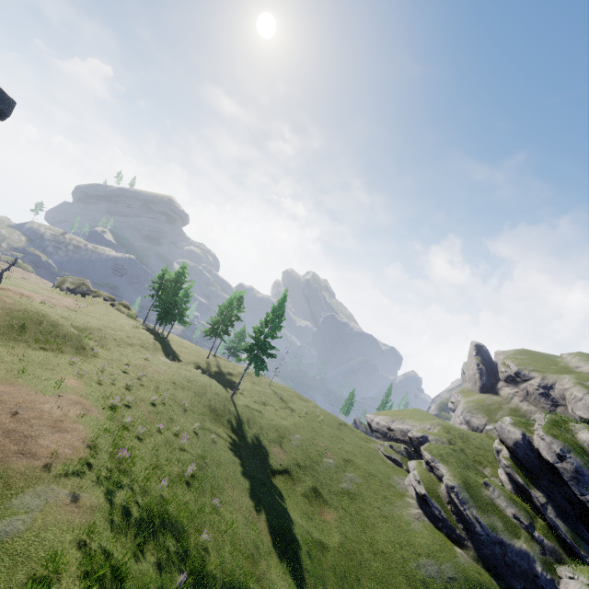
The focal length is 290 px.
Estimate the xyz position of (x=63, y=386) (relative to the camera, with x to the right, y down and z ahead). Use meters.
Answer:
(-15.40, 6.12, 19.67)

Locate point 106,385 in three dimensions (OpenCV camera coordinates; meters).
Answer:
(-14.94, 7.20, 23.38)

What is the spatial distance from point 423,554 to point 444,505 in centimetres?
637

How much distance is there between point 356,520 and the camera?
91.0 ft

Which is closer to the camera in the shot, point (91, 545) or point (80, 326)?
point (91, 545)

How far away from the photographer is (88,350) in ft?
93.5

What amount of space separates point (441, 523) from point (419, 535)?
3318mm

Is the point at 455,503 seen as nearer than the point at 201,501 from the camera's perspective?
No

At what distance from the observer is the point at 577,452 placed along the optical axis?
27938mm

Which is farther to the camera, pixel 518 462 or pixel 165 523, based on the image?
pixel 518 462

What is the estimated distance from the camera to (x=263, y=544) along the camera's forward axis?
768 inches

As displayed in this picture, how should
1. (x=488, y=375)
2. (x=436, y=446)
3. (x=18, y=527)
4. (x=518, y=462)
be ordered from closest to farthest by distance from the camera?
(x=18, y=527) < (x=518, y=462) < (x=436, y=446) < (x=488, y=375)

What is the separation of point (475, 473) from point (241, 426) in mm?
26915

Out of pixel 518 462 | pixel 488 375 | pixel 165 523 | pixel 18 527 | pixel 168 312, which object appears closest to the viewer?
pixel 18 527

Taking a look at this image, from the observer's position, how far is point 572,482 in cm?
2661

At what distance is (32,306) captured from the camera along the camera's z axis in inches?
1083

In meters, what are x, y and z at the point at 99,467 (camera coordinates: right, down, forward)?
(-9.40, 8.38, 14.22)

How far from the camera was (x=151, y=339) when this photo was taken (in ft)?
135

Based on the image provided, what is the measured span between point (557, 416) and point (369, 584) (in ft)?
92.4

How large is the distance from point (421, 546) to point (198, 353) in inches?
1617

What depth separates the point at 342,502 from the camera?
29.3m

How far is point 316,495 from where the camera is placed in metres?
28.9

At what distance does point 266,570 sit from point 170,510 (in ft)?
23.5
